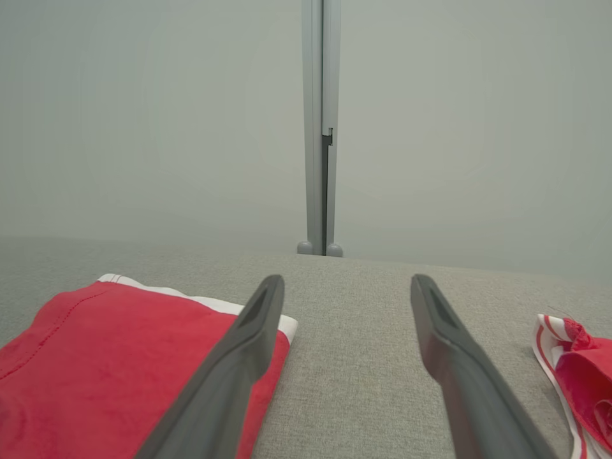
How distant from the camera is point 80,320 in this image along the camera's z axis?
21.4 cm

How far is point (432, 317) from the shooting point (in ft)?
0.276

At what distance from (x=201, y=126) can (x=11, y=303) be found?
50.8 centimetres

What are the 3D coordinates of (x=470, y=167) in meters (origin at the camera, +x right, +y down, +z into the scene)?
(0.347, -0.131, 0.644)

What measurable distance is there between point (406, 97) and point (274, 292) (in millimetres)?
638

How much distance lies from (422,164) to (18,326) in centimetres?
67.0

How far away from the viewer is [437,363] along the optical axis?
79 millimetres

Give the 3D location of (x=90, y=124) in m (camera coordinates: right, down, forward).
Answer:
(-0.501, -0.243, 0.802)

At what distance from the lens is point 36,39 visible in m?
0.756

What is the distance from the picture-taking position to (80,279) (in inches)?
15.43

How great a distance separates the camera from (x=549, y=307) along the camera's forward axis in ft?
0.991

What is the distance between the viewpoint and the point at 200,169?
783 millimetres

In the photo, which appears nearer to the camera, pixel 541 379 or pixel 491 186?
pixel 541 379

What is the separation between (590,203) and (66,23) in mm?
1181

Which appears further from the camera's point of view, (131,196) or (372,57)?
(131,196)

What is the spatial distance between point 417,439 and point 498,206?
2.047 feet

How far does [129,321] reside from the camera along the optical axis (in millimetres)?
218

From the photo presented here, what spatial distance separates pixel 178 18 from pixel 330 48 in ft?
1.018

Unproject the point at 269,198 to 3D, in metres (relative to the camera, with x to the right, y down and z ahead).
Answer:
(-0.086, -0.072, 0.771)

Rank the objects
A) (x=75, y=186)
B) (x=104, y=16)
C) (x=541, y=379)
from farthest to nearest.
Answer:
(x=75, y=186) > (x=104, y=16) > (x=541, y=379)

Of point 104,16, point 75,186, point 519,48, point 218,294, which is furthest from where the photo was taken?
point 75,186

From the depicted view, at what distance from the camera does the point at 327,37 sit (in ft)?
2.076
